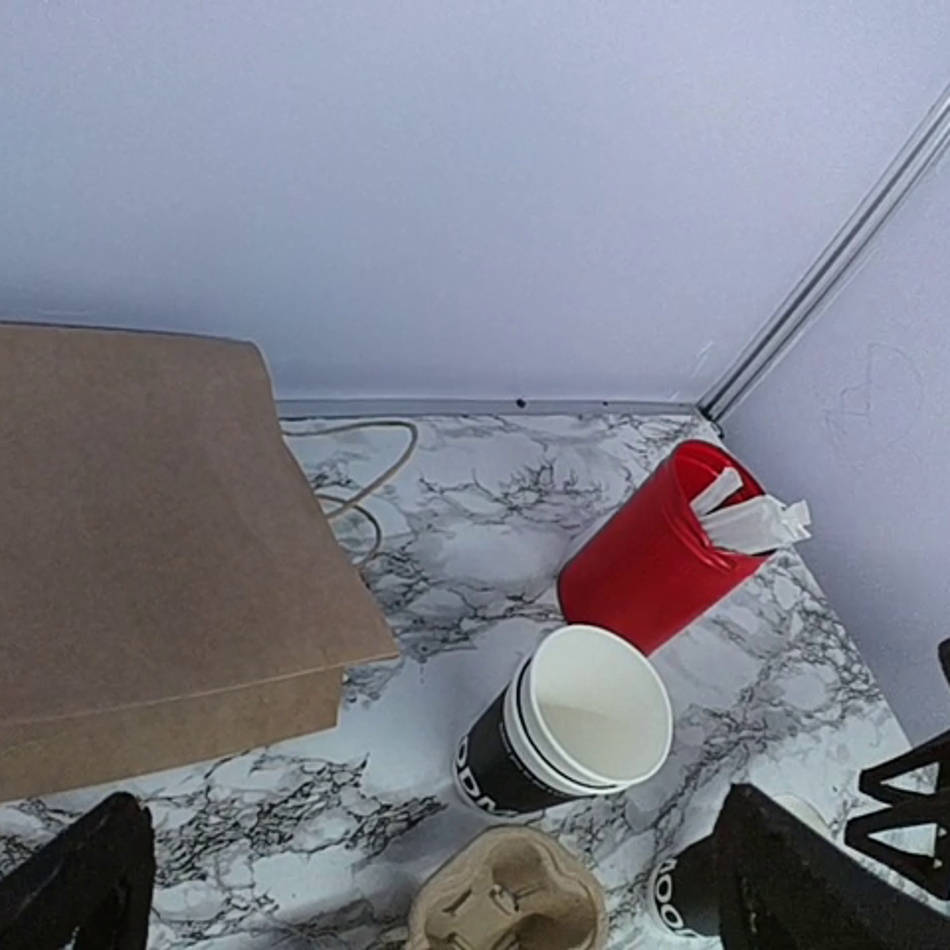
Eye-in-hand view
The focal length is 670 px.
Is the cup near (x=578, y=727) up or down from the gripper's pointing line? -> It's down in the gripper's frame.
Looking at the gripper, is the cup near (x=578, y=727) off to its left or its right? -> Right, I think.
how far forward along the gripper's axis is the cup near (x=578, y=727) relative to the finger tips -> Estimated 0.205m.
